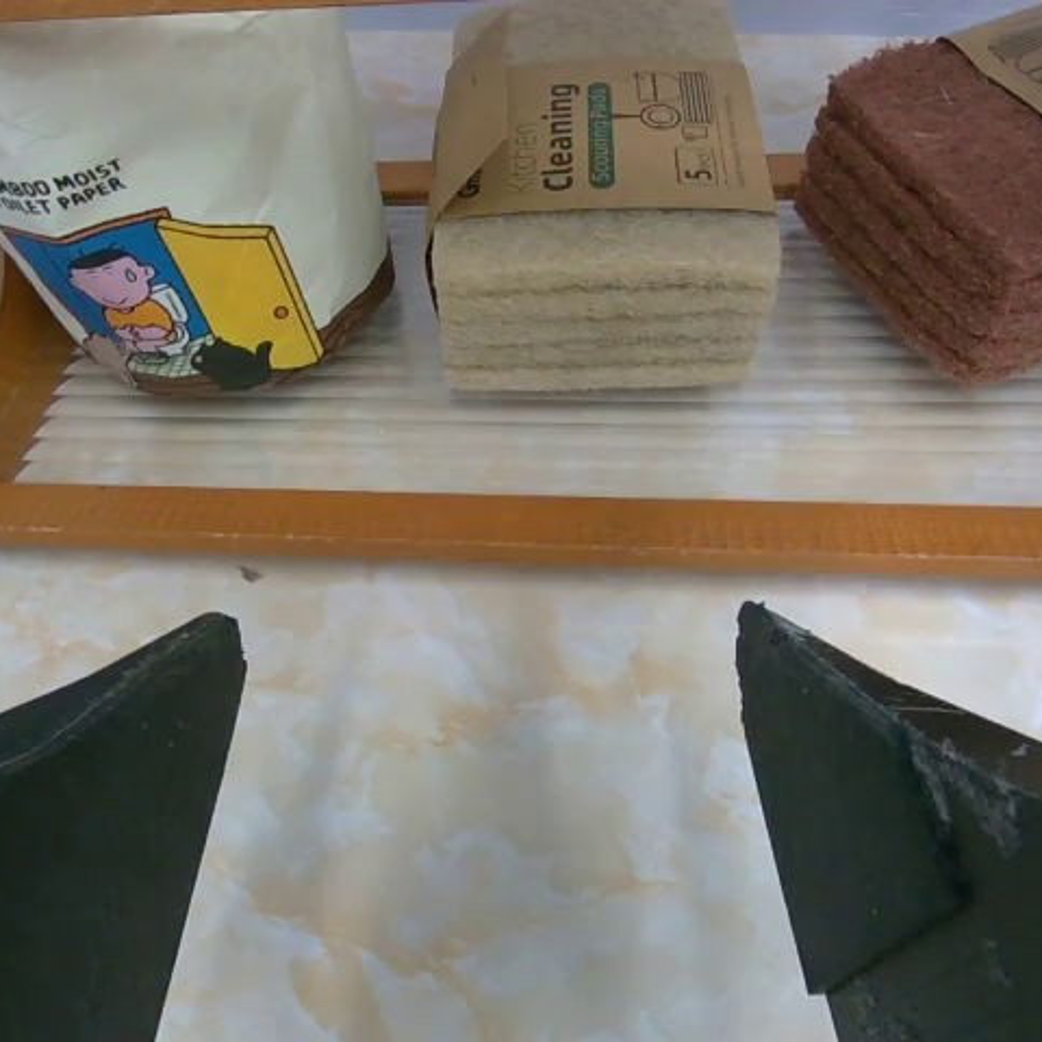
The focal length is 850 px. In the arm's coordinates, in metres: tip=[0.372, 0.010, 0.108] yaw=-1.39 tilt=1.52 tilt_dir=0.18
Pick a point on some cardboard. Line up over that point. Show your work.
Cardboard: pixel (600, 131)
Spot straight below the gripper: (507, 806)
Gap right in the picture ≈ 0.036 m
Gap up in the picture ≈ 0.178 m
Picture right, in the arm's axes = (cos(yaw), sin(yaw)) = (cos(-1.39), sin(-1.39)) = (0.180, -0.984)
Picture up, in the arm's axes = (-sin(yaw), cos(yaw)) = (0.984, 0.180)
Move = gap right * picture right + gap up * picture up = 0.036 * (0.180, -0.984) + 0.178 * (0.984, 0.180) = (0.182, -0.003) m
New position = tip + move = (0.372, 0.010) + (0.182, -0.003) = (0.554, 0.007) m
Distance to move = sqrt(0.182^2 + (-0.003)^2) = 0.182 m
Lined up before the move (within 0.02 m)? 0.182 >= 0.02, so no
